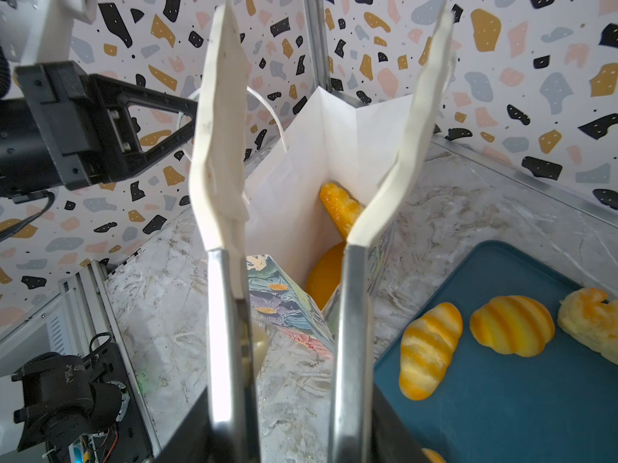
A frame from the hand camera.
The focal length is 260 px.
[request] Less than 14 cm from the camera: is that where the paper bag @ (x=299, y=191) is? Yes or no?
[reply] no
[request] How far into the scene is the striped bun @ (x=511, y=325), counting from the camera?
[reply] about 33.8 cm
[request] Depth to the striped roll @ (x=428, y=348), please.
[reply] about 34.8 cm
[request] Quick one: how much further out is the surface at (x=571, y=44) than the surface at (x=19, y=403)?
[reply] about 9.3 cm
[request] Next: the surface at (x=319, y=201) or the surface at (x=118, y=83), which is closer to the camera?
[reply] the surface at (x=118, y=83)
[request] Depth of the dark-teal tray @ (x=527, y=400) from the viewer?
[reply] about 33.3 cm
